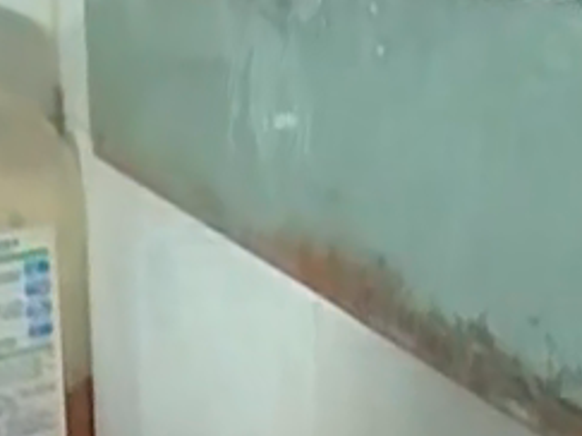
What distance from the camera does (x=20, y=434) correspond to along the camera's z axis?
556mm

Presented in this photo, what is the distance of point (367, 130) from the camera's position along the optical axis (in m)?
0.306

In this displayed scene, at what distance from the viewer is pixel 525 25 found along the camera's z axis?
23.5cm

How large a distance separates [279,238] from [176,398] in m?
0.211

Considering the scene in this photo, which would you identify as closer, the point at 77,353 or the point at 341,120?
the point at 341,120

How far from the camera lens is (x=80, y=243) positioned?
0.575m

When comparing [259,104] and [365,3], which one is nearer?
[365,3]

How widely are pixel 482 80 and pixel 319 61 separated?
70mm

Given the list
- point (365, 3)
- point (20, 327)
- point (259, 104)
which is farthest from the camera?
point (20, 327)

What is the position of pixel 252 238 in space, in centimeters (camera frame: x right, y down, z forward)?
(-1.0, 0.5, 37.2)

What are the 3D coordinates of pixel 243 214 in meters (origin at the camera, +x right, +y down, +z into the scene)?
(-0.013, -0.001, 0.374)

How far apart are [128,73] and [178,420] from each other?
0.484ft

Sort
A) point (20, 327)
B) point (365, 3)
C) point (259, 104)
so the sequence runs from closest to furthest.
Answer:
point (365, 3)
point (259, 104)
point (20, 327)

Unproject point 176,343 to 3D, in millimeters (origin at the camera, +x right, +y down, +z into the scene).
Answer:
(-44, 48, 544)

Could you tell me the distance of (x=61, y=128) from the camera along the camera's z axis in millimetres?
573

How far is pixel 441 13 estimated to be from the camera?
26.4 centimetres

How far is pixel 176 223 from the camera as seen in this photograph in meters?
0.518

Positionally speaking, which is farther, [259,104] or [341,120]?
[259,104]

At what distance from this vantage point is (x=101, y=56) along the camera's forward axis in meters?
0.603

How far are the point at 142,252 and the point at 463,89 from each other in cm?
30.1

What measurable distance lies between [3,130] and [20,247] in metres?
0.056

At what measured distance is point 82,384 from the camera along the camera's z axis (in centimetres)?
57.6
